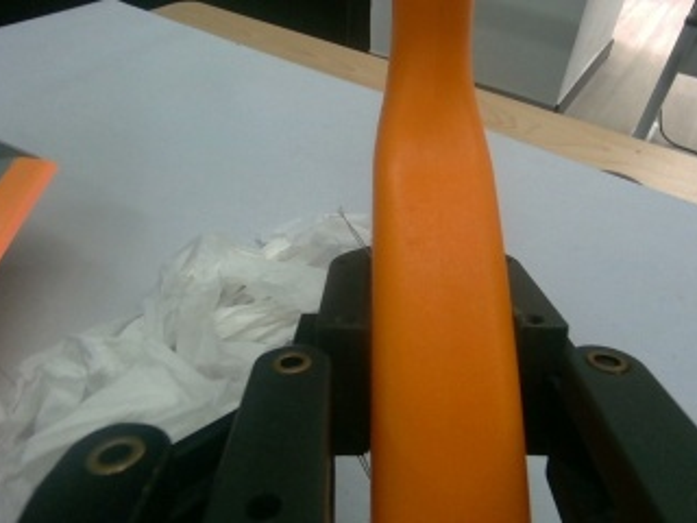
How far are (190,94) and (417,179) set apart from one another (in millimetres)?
330

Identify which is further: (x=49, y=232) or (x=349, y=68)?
(x=349, y=68)

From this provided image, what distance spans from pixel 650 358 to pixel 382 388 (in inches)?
7.17

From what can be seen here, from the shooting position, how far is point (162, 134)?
0.328 m

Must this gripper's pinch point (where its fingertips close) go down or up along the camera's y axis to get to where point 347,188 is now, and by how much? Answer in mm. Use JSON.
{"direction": "up", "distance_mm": 50}

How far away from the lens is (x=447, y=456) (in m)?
0.065

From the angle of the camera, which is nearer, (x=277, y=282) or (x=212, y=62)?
(x=277, y=282)

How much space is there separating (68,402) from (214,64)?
1.071 ft

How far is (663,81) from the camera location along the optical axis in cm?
131.0

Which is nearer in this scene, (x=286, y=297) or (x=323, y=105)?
(x=286, y=297)

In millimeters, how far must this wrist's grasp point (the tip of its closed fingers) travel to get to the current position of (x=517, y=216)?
178

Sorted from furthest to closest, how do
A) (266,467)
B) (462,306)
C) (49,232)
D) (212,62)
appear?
(212,62) → (49,232) → (462,306) → (266,467)

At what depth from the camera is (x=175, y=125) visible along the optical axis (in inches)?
13.29

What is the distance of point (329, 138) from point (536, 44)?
1.407 metres

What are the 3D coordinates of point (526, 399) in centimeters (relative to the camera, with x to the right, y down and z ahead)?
(3.0, 2.3, 7.7)

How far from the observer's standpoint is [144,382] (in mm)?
151

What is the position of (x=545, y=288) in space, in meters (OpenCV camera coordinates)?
(0.098, 0.013, 0.229)

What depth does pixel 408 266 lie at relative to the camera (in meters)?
0.079

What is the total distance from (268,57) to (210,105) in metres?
0.091

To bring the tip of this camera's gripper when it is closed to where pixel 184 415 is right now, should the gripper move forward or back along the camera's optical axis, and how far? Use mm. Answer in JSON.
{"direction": "forward", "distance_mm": 33}

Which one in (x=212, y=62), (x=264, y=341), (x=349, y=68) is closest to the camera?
(x=264, y=341)

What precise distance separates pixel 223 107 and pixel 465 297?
323 millimetres

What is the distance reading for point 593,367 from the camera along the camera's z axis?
0.069 meters

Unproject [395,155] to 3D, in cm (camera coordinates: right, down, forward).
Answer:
(0.9, -2.0, 8.9)

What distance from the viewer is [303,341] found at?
86mm

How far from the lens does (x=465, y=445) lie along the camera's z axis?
0.214ft

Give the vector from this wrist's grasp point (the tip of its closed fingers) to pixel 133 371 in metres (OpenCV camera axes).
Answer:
(-0.085, 0.029, 0.045)
